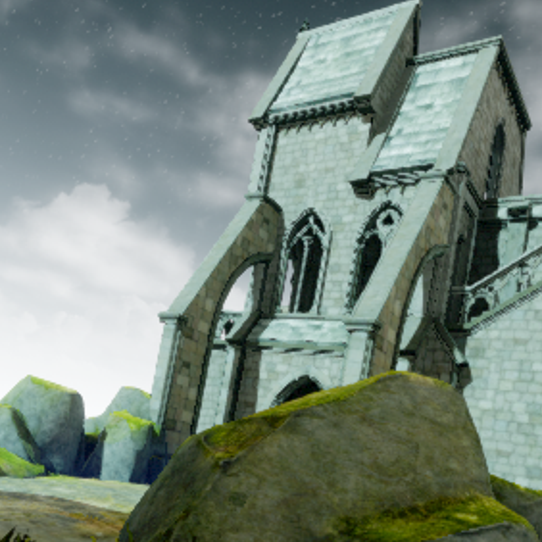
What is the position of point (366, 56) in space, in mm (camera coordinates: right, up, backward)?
(3626, 8269, -28089)

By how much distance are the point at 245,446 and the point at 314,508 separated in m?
1.23

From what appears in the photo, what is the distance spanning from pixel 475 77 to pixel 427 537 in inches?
869

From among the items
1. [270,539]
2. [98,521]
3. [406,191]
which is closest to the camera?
[270,539]

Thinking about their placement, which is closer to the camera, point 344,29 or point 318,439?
point 318,439

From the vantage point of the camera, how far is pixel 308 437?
27.1 ft

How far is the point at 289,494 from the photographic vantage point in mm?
7465

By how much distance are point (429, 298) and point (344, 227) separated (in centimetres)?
473

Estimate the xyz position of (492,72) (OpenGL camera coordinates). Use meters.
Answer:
(8.30, 7.19, -27.07)

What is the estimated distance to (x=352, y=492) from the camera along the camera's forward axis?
7.79 meters

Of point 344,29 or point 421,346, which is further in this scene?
point 344,29

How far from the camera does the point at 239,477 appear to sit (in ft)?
24.5

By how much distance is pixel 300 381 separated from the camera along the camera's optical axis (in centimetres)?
2277

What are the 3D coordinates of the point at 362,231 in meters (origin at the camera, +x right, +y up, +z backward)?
(3.27, 1.20, -24.34)

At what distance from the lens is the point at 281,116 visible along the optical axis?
27.9m

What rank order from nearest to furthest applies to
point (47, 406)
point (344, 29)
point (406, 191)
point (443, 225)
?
point (47, 406) → point (443, 225) → point (406, 191) → point (344, 29)

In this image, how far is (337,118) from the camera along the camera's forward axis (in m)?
26.8

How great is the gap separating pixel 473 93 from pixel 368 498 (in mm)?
20509

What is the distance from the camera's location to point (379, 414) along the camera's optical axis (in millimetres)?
8925

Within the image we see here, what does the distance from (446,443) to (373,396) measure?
1.23 metres

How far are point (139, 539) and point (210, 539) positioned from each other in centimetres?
120

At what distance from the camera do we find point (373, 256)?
27.0 m

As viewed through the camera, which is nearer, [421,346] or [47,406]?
[47,406]
